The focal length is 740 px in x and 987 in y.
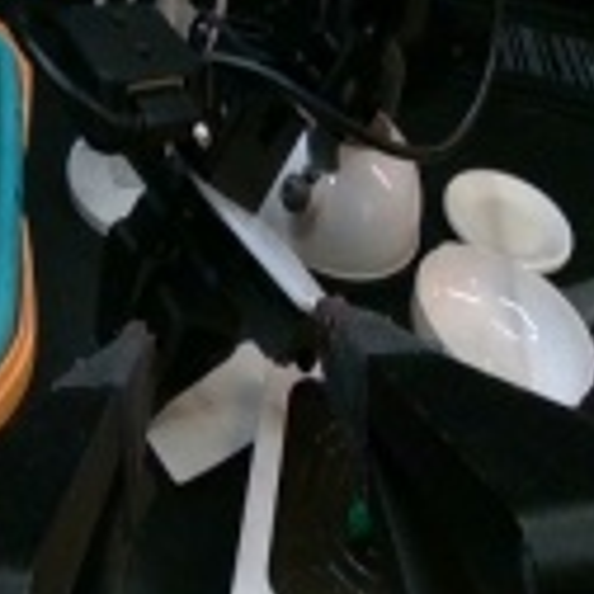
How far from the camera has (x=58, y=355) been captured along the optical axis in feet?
1.403

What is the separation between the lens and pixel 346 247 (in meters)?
0.490

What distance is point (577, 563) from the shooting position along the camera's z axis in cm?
7.8

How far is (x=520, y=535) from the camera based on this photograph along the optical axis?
0.259 ft

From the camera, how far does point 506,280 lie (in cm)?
50.7

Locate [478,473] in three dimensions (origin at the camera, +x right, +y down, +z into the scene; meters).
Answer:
(0.020, 0.015, 0.088)

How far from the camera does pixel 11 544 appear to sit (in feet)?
0.252

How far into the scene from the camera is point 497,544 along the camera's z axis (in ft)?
0.277

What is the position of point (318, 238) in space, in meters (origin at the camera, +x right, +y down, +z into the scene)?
(0.013, -0.029, 0.487)

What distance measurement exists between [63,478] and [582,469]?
60 millimetres

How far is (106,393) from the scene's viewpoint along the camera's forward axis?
0.358ft

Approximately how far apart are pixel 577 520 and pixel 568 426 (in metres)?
0.017

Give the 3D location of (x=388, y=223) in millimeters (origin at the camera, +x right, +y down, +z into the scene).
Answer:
(60, -37, 500)

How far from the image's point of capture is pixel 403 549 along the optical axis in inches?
4.71
